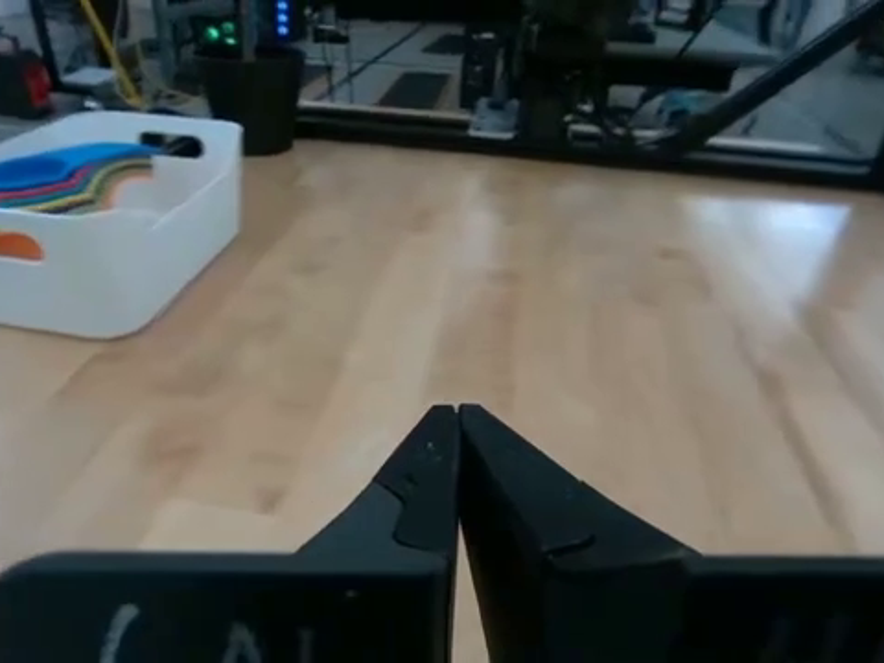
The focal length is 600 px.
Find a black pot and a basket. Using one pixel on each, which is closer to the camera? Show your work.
Black pot: at (251, 89), depth ≈ 61.0 cm
Basket: at (104, 266), depth ≈ 32.7 cm
Depths: 32.7 < 61.0
Closer to the camera: basket
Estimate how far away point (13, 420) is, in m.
0.297
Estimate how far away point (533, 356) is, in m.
0.360
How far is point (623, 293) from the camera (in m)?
0.427
